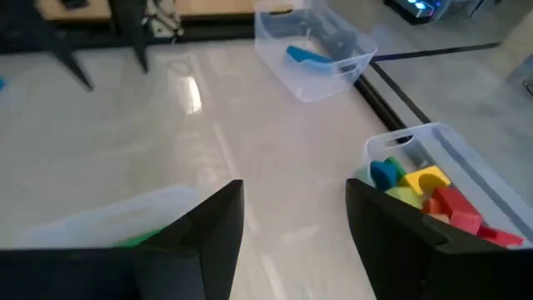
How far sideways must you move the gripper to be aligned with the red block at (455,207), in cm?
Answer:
Roughly 20.4 cm to the right.
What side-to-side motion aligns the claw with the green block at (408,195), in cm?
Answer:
Just about 15.0 cm to the right.
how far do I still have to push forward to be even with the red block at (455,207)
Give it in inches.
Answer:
Approximately 6.6 in.
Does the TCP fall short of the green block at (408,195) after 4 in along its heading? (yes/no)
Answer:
yes
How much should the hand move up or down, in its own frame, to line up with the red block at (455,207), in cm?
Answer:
It's 11.2 cm down.
